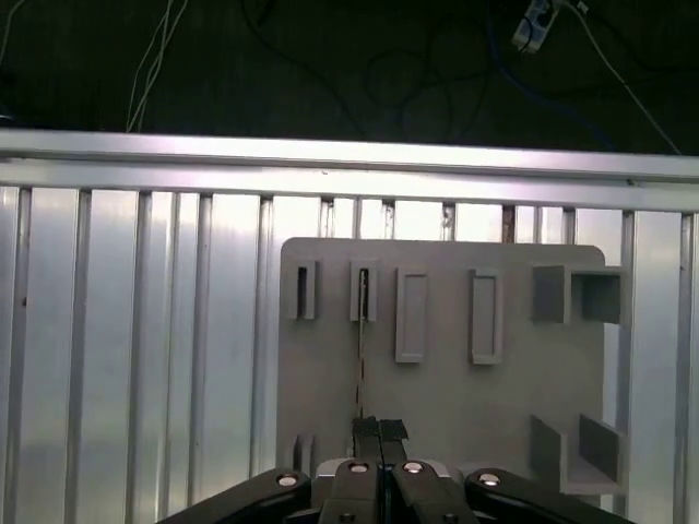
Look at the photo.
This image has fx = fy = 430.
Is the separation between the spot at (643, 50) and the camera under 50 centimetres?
Nope.
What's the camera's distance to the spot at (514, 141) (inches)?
43.6 inches or so.
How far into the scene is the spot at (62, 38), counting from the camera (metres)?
Close to 1.118 metres.
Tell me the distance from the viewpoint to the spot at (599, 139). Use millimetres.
Close to 1112 millimetres.
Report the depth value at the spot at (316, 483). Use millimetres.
I'd estimate 113 millimetres.
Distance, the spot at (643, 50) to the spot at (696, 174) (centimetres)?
About 111.7 centimetres.
